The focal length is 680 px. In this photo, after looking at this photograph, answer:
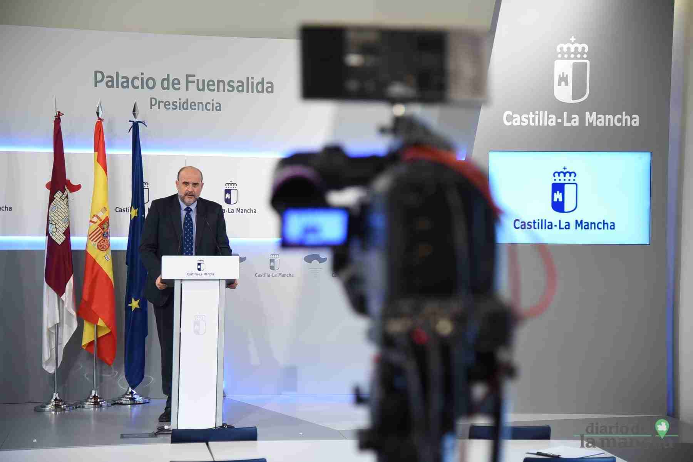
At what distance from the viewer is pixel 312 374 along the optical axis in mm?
6117

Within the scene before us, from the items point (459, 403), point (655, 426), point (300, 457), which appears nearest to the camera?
point (459, 403)

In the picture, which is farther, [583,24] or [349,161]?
[583,24]

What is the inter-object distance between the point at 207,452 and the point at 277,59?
4280 millimetres

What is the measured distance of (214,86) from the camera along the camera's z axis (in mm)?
6020

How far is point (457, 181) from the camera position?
108cm

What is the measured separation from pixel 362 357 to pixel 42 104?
11.6ft

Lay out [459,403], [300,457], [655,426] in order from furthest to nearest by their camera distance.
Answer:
[655,426], [300,457], [459,403]

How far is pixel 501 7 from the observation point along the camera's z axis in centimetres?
573

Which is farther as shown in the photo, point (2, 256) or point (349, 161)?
point (2, 256)

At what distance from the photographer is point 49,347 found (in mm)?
5340

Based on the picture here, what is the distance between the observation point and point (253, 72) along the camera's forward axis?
607 centimetres

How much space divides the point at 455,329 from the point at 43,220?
17.8 ft

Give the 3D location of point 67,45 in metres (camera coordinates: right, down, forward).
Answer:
(-2.38, -1.58, 5.77)

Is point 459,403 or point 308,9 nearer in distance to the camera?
point 459,403

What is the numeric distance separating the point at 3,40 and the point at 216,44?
1.75 meters

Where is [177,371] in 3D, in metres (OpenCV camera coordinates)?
(-1.04, 0.86, 4.17)

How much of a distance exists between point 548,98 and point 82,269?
426 cm

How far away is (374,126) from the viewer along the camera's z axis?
246 inches

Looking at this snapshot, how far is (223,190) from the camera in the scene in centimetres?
598

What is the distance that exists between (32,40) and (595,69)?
15.7ft

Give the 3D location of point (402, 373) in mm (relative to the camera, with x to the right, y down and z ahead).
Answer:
(90, 230, 1087)

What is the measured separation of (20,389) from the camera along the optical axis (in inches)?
225
